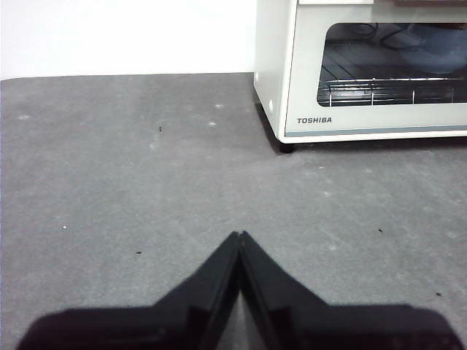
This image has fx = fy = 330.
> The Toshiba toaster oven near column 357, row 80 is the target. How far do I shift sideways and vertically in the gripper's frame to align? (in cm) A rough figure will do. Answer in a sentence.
The alignment correction needed for the Toshiba toaster oven near column 357, row 80 in the gripper's own frame is 13 centimetres right and 4 centimetres up.
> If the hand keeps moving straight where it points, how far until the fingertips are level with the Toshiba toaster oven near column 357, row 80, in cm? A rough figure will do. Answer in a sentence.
To be level with the Toshiba toaster oven near column 357, row 80, the gripper must still advance 28 centimetres.
